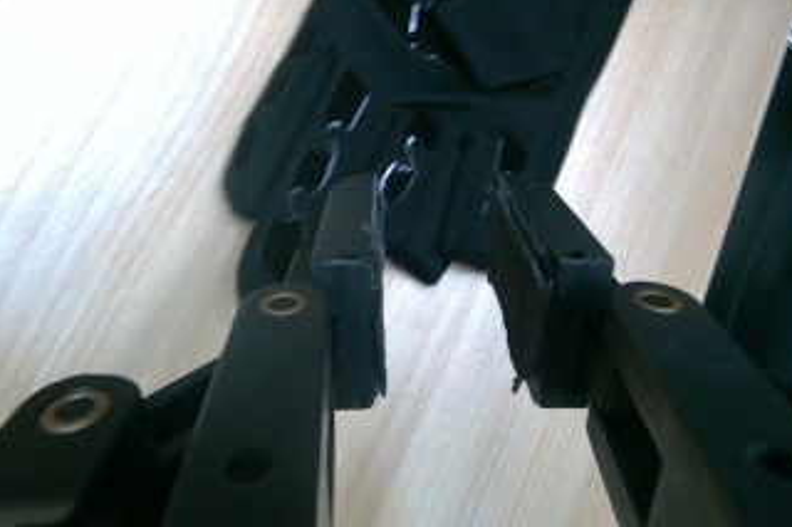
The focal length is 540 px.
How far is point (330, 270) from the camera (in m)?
0.081
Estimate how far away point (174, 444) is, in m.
0.066
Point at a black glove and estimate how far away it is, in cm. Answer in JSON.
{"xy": [429, 90], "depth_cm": 16.8}
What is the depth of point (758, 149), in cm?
25.2
